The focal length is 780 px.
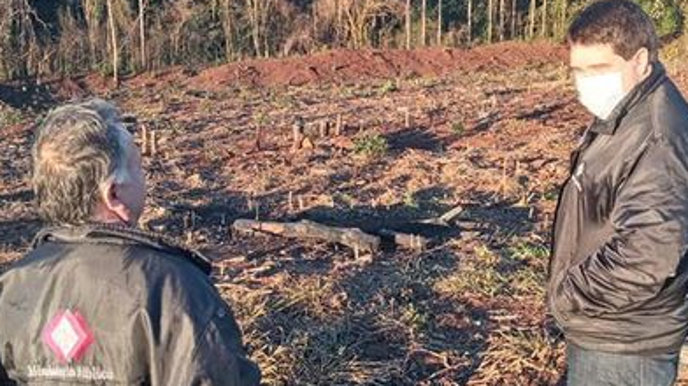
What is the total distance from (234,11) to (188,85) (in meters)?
6.08

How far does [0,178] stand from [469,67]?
14940mm

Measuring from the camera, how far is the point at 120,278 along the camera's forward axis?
162 centimetres

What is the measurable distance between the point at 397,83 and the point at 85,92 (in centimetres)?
749

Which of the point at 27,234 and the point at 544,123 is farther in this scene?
the point at 544,123

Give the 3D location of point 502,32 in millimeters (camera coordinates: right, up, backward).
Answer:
(5563, 5622, -26997)

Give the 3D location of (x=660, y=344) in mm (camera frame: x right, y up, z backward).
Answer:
(907, -435, -2191)

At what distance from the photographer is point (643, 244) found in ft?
6.78

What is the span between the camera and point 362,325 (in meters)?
4.85

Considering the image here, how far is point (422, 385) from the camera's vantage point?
13.5ft

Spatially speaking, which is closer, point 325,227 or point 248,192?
point 325,227

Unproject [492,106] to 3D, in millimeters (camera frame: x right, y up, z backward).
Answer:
(2590, 1516, -13473)

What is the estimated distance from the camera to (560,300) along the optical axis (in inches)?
89.9

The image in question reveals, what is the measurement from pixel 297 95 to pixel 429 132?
629cm

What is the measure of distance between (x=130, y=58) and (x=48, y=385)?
69.8 ft

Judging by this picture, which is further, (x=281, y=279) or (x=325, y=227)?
(x=325, y=227)

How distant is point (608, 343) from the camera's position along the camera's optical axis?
2210 mm

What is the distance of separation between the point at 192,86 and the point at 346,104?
535cm

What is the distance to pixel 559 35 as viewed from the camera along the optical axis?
25.9 metres

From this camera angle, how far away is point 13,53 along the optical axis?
2042 cm

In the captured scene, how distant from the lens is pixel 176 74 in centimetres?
2019

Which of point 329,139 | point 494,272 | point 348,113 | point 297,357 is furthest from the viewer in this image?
point 348,113

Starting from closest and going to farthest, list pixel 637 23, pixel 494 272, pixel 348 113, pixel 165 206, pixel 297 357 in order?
1. pixel 637 23
2. pixel 297 357
3. pixel 494 272
4. pixel 165 206
5. pixel 348 113
